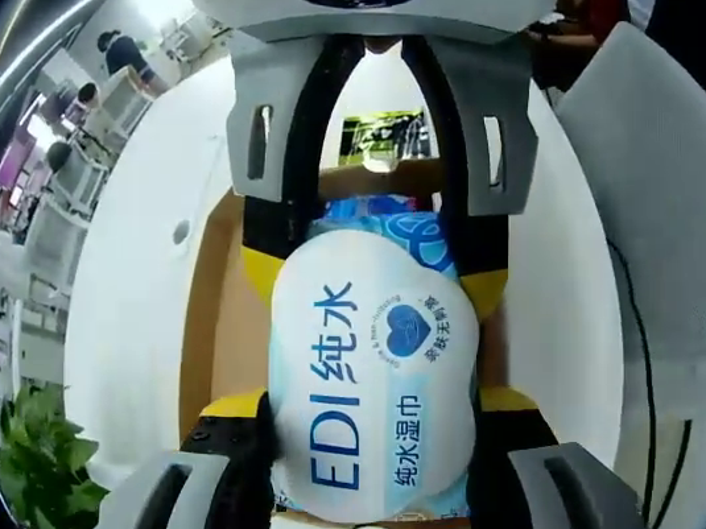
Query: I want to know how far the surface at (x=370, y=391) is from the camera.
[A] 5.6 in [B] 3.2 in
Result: B
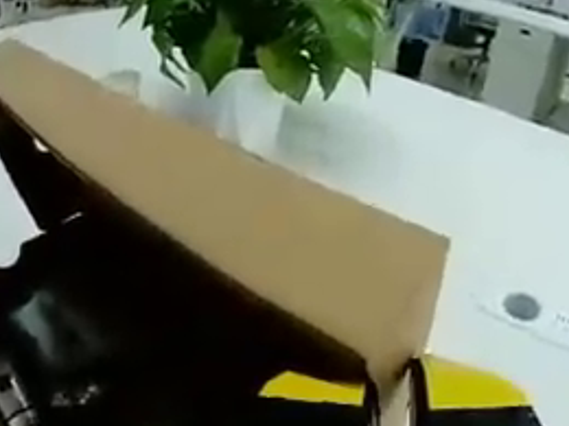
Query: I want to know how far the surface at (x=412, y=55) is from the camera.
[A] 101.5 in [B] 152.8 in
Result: B
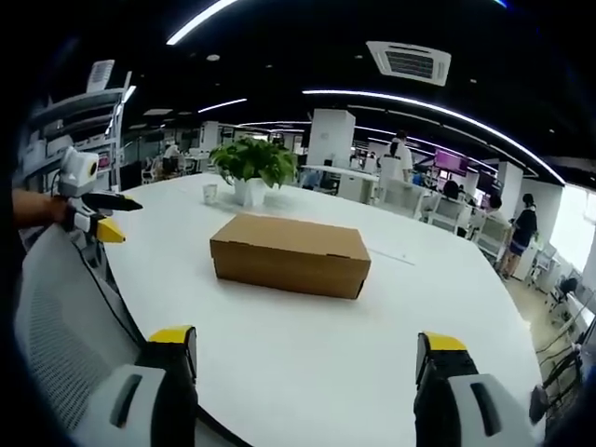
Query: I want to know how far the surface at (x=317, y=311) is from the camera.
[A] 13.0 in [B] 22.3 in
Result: A
